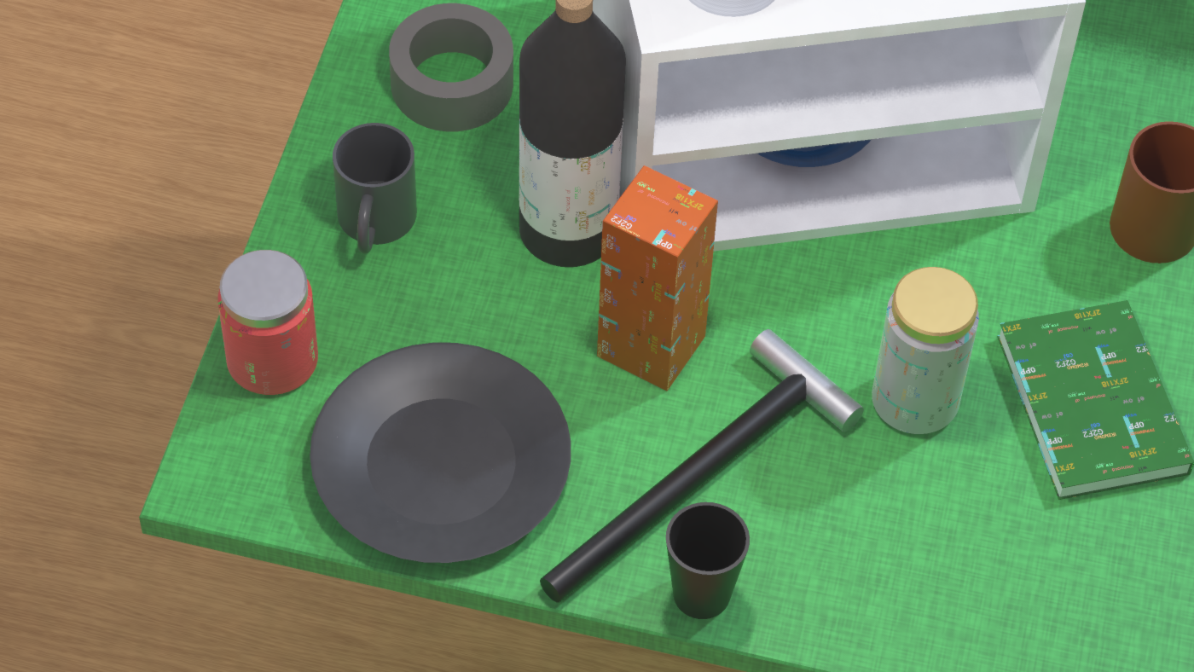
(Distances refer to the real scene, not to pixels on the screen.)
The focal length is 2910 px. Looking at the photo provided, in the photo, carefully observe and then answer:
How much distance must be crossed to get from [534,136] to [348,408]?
0.278 m

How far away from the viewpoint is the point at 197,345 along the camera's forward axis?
3499mm

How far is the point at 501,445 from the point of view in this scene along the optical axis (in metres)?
2.457

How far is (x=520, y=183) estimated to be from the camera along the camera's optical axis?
8.282 feet

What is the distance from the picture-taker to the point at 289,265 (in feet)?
7.948

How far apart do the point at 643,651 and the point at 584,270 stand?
0.823 m

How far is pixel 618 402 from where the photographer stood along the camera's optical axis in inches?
98.02

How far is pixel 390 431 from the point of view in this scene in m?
2.462

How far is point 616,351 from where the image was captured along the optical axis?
8.179ft

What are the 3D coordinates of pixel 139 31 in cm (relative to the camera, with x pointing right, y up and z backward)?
(-59.4, 39.5, -377.7)

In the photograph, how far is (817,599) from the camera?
7.823ft

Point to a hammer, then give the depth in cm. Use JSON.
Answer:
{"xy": [710, 459], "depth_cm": 243.0}

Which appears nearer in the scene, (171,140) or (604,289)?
(604,289)

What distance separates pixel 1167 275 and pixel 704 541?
52.0 cm

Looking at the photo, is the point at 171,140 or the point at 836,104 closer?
the point at 836,104

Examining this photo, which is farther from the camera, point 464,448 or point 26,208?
point 26,208

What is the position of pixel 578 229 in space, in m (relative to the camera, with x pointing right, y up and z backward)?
(-0.016, 0.092, -2.525)

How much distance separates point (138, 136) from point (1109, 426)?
161.7cm
